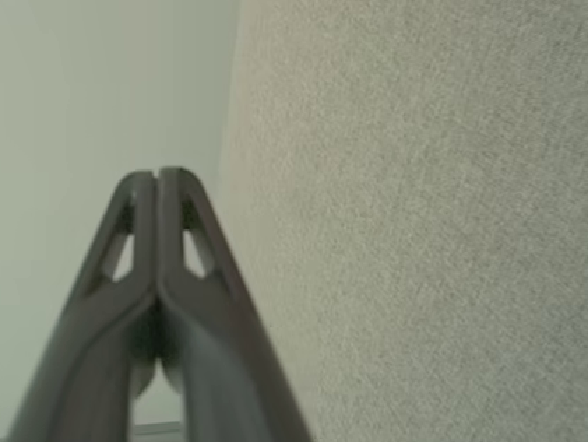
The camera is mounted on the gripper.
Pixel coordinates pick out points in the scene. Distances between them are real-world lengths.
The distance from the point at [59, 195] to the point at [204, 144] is twenty-two centimetres.
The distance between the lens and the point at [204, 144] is ninety-eight centimetres.
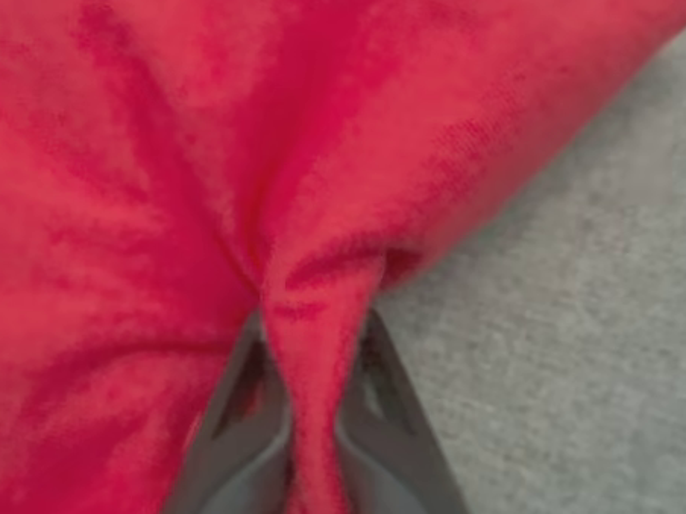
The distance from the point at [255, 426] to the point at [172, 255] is three centimetres.
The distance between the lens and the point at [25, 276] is ten centimetres.
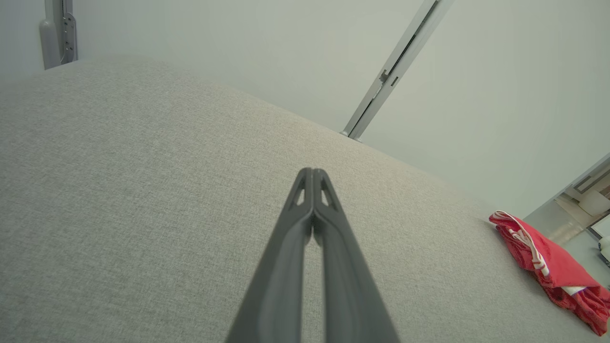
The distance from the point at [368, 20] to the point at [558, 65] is sixty-eight centimetres.
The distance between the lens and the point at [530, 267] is forty centimetres.
